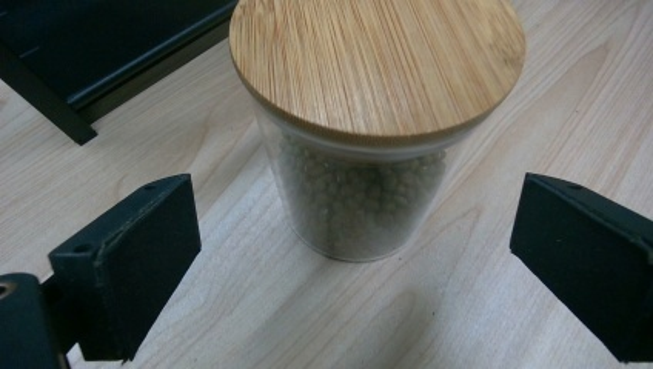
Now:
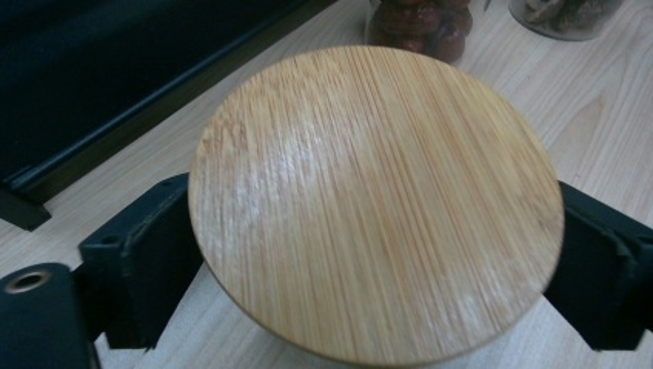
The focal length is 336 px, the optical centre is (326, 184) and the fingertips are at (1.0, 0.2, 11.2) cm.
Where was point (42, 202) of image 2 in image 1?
[90, 122]
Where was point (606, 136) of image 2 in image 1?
[608, 77]
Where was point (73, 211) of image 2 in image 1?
[115, 130]
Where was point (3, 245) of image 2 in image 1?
[59, 155]
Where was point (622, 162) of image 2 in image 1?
[622, 100]
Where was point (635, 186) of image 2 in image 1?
[632, 121]
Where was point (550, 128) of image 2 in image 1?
[554, 70]
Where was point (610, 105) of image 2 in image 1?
[616, 50]
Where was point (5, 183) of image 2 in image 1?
[63, 98]
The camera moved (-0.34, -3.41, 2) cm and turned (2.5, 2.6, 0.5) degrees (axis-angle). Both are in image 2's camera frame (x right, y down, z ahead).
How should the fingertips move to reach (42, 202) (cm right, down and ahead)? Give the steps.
Same point in image 1: (90, 122)
Lens distortion: small
Without the rotation = (90, 122) rotated by (-2.5, -2.6, -0.5) degrees = (68, 137)
Disparity in y = 137 - 202 = -65 px
Pixels from centre = 137 - 184 = -47 px
Depth = (focal length * move down - pixels from centre * move ahead) / disparity = (336 * (-3.41) - (-47) * 2) / (-65) = (-1145.76 - (-94)) / (-65) = -1051.76 / (-65) = 16.2 cm
Right of the camera ~ -13.9 cm
Down from the camera ~ 0.9 cm
From the fingertips = (right, down, depth) - fingertips = (-13.9, 0.9, 16.2) - (1.0, 0.2, 11.2) = (-14.9, 0.7, 5.0) cm
Between the fingers? no
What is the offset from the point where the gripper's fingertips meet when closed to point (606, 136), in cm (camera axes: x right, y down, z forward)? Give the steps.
Same point in image 1: (608, 77)
Lens distortion: small
Without the rotation = (608, 77) rotated by (-2.5, -2.6, -0.5) degrees = (579, 94)
Disparity in y = 94 - 136 = -42 px
Pixels from centre = 94 - 184 = -90 px
Depth = (focal length * move down - pixels from centre * move ahead) / disparity = (336 * (-3.41) - (-90) * 2) / (-42) = (-1145.76 - (-180)) / (-42) = -965.76 / (-42) = 23.0 cm
Right of the camera ~ 19.4 cm
Down from the camera ~ -3.4 cm
From the fingertips = (right, down, depth) - fingertips = (19.4, -3.4, 23.0) - (1.0, 0.2, 11.2) = (18.4, -3.6, 11.8) cm
Between the fingers? no
